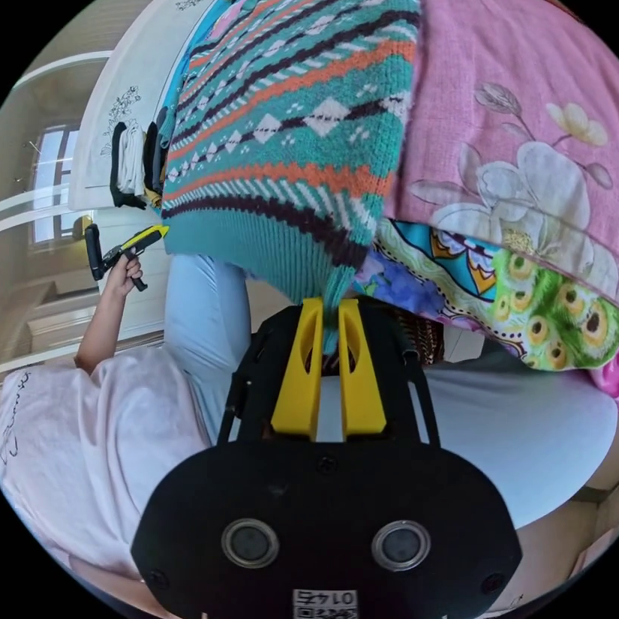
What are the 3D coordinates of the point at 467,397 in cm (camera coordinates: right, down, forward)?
(12.6, 7.4, 13.4)

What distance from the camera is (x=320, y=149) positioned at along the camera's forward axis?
12.2 cm

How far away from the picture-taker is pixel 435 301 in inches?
5.93

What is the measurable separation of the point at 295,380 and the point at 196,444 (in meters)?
0.207

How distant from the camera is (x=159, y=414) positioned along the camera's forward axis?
18.7 cm

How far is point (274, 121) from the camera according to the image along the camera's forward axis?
14.6 centimetres

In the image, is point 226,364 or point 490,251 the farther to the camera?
point 226,364

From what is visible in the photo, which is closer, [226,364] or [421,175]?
[421,175]

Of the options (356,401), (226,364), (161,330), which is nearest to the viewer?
(356,401)

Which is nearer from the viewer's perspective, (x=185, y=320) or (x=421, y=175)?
(x=421, y=175)

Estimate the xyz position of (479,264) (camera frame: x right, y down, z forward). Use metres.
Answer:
(0.103, -0.026, 0.100)

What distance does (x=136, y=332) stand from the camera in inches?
47.14

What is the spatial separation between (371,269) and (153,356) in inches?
12.18

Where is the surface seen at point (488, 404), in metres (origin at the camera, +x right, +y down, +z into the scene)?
(0.138, 0.077, 0.119)

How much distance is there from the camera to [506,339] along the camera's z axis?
108 millimetres

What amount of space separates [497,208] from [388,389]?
0.363 ft

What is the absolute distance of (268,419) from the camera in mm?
64

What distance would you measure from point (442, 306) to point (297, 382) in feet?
0.439

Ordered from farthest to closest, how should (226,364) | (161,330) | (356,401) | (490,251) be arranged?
(161,330) → (226,364) → (490,251) → (356,401)

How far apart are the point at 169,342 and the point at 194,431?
0.233 meters

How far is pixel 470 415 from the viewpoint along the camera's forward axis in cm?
12.2

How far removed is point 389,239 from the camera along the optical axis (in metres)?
0.139

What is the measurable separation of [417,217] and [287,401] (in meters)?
0.122
